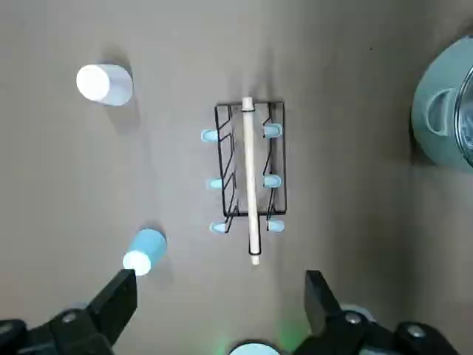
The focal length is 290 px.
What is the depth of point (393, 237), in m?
0.61
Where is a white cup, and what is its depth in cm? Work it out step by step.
Position in the image: (106, 84)
Edges: (77, 85), (132, 85)
Size in pixels = 132 − 77 = 55 px
Physical size ≈ 9.8 cm
Distance from the camera = focal length × physical size ÷ size in pixels = 290 × 9.8 ÷ 55 = 51.7 cm
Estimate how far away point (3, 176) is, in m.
0.61
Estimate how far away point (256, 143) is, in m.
0.57
